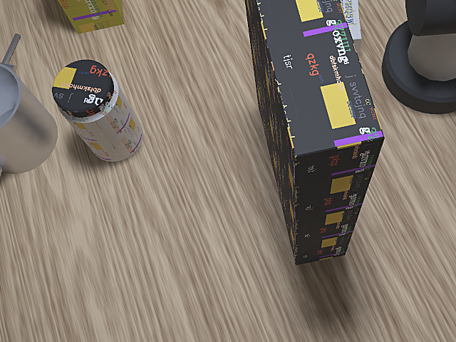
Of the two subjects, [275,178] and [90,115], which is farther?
[275,178]

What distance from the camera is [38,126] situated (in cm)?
63.7

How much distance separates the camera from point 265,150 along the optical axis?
0.651 meters

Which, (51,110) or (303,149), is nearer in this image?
(303,149)

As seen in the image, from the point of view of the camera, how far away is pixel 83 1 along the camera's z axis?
686 mm

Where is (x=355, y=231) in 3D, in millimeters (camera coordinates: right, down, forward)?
(135, 64, 605)

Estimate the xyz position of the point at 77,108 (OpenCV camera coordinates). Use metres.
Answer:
(-0.146, -0.060, 0.551)

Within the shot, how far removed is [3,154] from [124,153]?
0.429 ft

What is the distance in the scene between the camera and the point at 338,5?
0.365m

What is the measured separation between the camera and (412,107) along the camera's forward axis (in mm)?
642

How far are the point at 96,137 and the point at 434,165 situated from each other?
364 mm

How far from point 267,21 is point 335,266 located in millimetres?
311

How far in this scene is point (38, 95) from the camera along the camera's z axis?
2.338ft

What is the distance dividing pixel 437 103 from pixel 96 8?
1.368 ft

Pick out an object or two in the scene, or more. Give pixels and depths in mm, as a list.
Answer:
- hex key (11, 53): 735 mm

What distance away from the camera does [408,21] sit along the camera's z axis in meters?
0.562

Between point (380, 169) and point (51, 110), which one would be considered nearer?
point (380, 169)

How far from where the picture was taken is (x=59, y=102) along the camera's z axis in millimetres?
556
